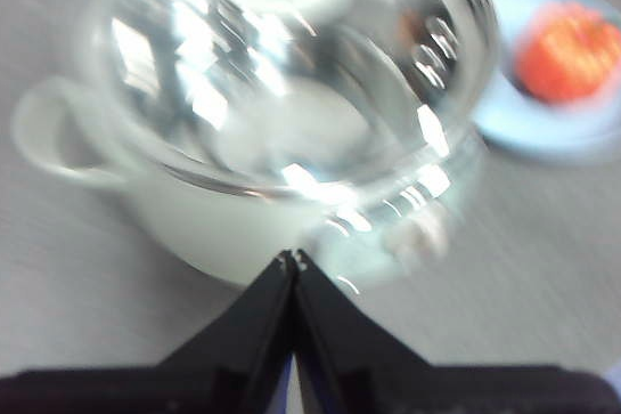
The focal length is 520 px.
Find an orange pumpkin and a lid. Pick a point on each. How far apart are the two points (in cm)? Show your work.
Orange pumpkin: at (573, 53), depth ≈ 40.9 cm
Lid: at (246, 70), depth ≈ 40.9 cm
Gap across the image ≈ 25.7 cm
Depth gap = 40.9 − 40.9 = 0.0 cm
Total distance = √(gap across the image² + depth gap²) = √(25.7² + 0.0²) = 25.7 cm
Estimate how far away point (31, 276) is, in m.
0.372
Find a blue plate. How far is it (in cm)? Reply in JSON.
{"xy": [594, 128], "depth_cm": 43.4}
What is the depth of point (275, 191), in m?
0.248
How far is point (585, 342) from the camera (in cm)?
34.3
